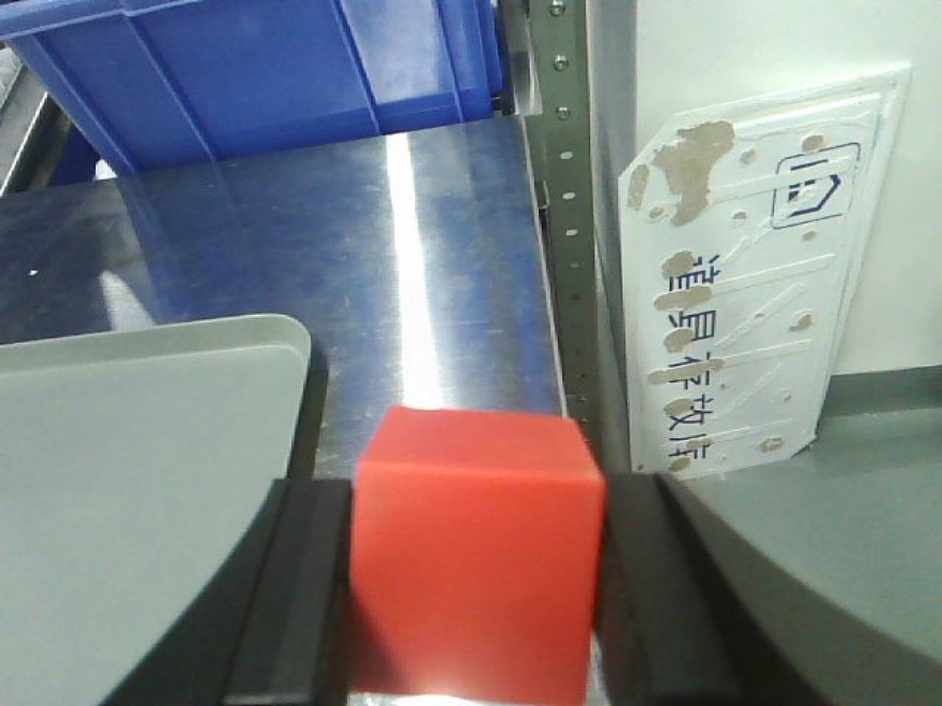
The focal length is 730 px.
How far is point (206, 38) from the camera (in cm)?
49.5
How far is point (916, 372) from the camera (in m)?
1.097
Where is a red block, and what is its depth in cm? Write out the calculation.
Location: (479, 503)
Edge pixels: (352, 545), (597, 564)
Size in pixels = √((597 - 352)² + (564 - 545)²) = 246 px
Real size ≈ 3.3 cm
Distance from the camera = focal length × real size / size in pixels = 730 × 3.3 / 246 = 9.8 cm
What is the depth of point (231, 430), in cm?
36.9
